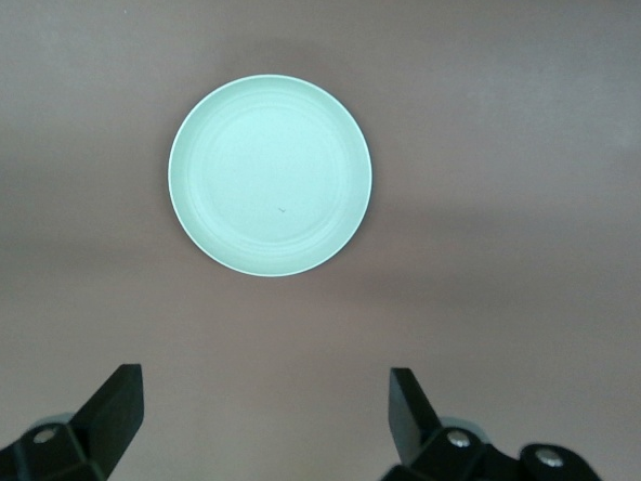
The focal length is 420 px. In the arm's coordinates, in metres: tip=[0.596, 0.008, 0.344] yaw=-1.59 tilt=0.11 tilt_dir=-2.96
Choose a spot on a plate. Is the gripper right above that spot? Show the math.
Plate: pixel (271, 164)
Going straight down, the gripper lands at: (278, 211)
Offset right in the picture ≈ -0.008 m
Offset up in the picture ≈ 0.055 m
Picture right, in the arm's axes = (cos(yaw), sin(yaw)) = (cos(-1.59), sin(-1.59)) = (-0.019, -1.000)
Picture up, in the arm's axes = (-sin(yaw), cos(yaw)) = (1.000, -0.019)
Move = offset right · picture right + offset up · picture up = -0.008 · (-0.019, -1.000) + 0.055 · (1.000, -0.019) = (0.055, 0.007) m
Goal = tip + move = (0.596, 0.008) + (0.055, 0.007) = (0.651, 0.015) m
Length of the move = √(0.055² + 0.007²) = 0.055 m
Lined up (within 0.02 m)? 0.055 ≥ 0.02, so no
